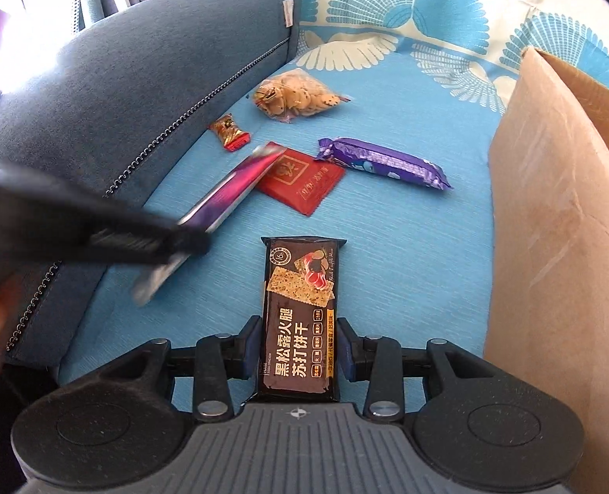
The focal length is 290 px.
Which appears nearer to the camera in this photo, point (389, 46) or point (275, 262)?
point (275, 262)

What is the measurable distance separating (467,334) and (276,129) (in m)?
0.25

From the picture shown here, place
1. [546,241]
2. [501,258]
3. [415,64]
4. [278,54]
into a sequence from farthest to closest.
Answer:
[278,54]
[415,64]
[501,258]
[546,241]

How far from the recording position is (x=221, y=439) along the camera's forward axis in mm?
44

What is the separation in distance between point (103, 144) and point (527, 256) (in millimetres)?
307

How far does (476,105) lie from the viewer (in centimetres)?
29.6

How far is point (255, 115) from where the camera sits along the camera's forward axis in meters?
0.30

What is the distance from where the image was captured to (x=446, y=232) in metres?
0.20

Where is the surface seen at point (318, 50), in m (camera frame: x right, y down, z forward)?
(0.023, -0.304, 0.378)

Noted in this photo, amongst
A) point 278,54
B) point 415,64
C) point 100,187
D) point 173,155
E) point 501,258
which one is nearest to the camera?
point 501,258

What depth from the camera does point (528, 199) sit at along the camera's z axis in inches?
5.62

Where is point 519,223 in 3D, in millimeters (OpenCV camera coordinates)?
(140, -16, 152)

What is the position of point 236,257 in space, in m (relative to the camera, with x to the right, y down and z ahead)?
(-0.048, 0.008, 0.202)

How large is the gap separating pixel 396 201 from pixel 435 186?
3.7 centimetres

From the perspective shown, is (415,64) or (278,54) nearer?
(415,64)

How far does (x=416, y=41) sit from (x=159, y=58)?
374 millimetres

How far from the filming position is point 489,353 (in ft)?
0.47

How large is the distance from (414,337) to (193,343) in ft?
0.45

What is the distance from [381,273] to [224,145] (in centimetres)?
19.2

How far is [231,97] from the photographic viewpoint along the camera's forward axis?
32.1 cm

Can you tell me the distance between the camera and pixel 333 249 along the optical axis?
161 millimetres

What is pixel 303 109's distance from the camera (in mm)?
277

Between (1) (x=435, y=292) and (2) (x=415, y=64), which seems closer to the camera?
(1) (x=435, y=292)
